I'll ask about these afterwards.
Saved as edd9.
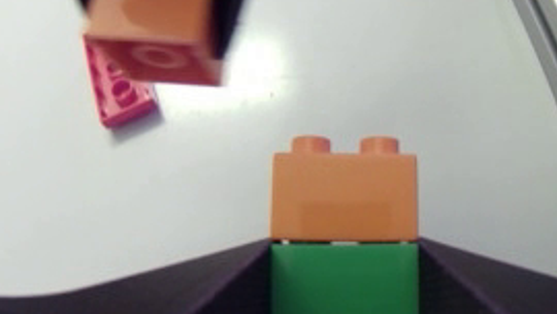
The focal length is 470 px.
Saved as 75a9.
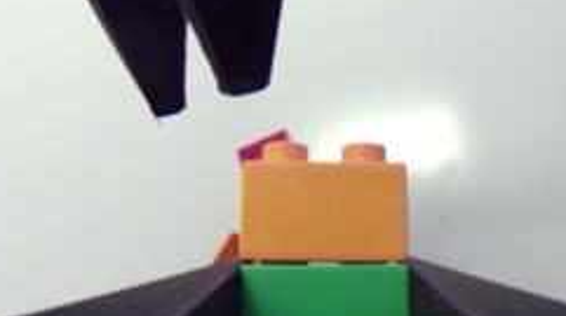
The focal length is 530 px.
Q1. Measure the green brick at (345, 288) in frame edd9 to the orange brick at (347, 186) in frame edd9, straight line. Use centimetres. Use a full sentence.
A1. From the green brick at (345, 288) in frame edd9 to the orange brick at (347, 186) in frame edd9 it is 2.2 centimetres.

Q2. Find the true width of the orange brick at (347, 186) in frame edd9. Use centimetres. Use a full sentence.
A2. The orange brick at (347, 186) in frame edd9 has a width of 1.9 centimetres.

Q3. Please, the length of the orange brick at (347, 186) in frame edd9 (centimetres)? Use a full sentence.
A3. The longest measurement of the orange brick at (347, 186) in frame edd9 is around 3.2 centimetres.

